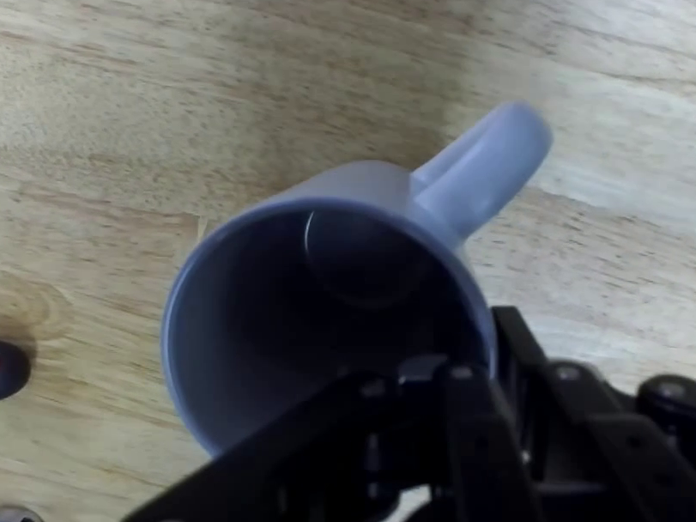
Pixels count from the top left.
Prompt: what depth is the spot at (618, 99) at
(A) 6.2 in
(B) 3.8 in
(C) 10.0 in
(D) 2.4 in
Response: (C) 10.0 in

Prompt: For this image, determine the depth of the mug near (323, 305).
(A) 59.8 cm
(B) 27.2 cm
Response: (B) 27.2 cm

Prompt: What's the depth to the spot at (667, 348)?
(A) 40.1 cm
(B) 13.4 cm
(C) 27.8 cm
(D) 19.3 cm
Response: (C) 27.8 cm

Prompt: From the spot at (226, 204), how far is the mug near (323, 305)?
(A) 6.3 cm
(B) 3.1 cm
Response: (A) 6.3 cm

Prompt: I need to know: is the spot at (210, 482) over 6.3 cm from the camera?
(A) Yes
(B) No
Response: (A) Yes

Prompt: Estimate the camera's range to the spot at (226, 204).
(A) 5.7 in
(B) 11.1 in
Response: (B) 11.1 in

